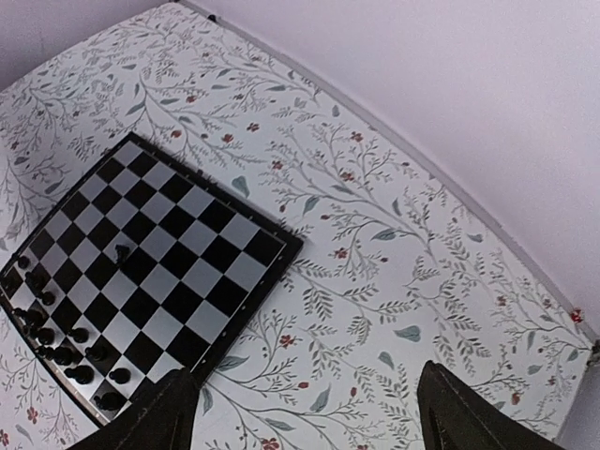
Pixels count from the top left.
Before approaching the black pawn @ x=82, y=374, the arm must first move 21.0 centimeters to the left and 14.2 centimeters down.
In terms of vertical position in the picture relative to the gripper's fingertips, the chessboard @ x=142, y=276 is further up.
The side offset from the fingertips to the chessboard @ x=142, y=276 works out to 16.2 centimeters to the left.
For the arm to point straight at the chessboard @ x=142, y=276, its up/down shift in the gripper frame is 8.8 centimeters down.
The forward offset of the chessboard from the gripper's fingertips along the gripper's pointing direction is 18.4 centimeters.
